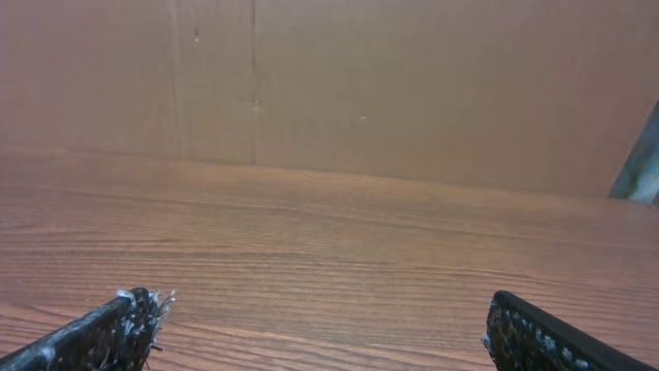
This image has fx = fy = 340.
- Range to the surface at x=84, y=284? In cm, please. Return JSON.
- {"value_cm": 33.8}
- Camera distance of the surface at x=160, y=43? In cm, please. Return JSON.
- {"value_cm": 57.0}
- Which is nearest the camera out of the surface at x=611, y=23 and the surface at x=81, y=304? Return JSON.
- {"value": "surface at x=81, y=304"}
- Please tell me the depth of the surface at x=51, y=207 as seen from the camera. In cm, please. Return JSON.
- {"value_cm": 46.4}
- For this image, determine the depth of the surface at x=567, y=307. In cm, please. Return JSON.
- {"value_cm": 35.4}
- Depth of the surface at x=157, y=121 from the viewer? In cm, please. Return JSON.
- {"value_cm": 62.8}
